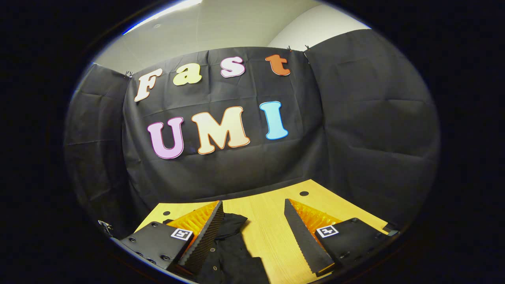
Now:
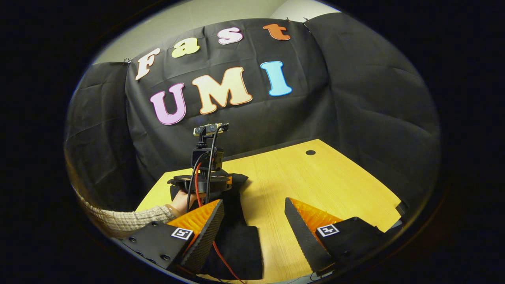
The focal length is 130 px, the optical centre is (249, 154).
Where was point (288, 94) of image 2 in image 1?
[284, 138]
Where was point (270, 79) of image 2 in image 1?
[267, 121]
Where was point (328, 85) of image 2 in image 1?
[322, 124]
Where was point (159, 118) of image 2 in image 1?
[155, 150]
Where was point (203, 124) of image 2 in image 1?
[200, 163]
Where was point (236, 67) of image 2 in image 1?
[236, 106]
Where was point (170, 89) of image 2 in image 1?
[169, 122]
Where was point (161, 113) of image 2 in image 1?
[158, 146]
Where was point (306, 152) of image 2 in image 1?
[300, 193]
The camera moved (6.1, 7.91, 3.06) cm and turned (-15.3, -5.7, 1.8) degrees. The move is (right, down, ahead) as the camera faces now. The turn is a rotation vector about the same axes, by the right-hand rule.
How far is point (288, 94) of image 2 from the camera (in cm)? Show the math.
In image 1: (284, 138)
Lens distortion: too large to triangulate
Depth ≈ 75.7 cm
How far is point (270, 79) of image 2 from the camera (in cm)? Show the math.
In image 1: (267, 121)
Lens distortion: too large to triangulate
Depth ≈ 71.0 cm
